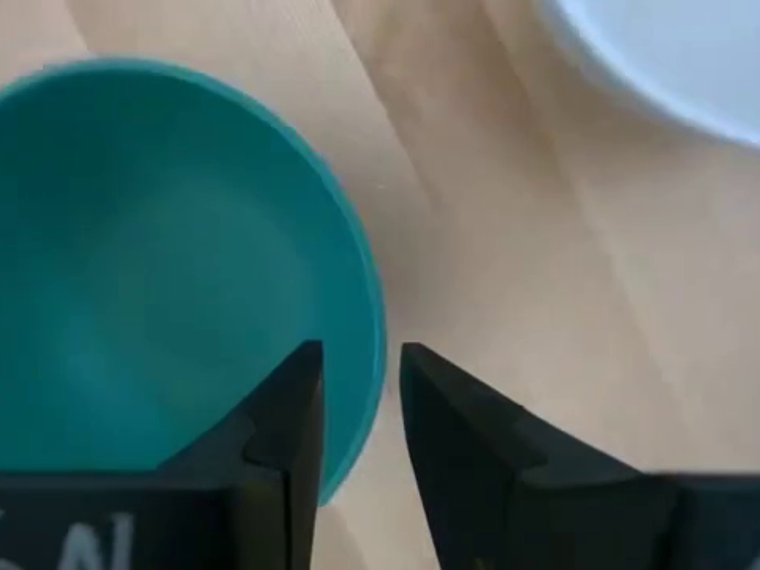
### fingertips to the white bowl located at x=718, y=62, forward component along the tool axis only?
88 millimetres.

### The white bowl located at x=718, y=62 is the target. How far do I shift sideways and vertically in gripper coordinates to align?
Right: 122 millimetres, then up: 65 millimetres.

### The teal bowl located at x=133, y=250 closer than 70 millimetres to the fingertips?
Nope.

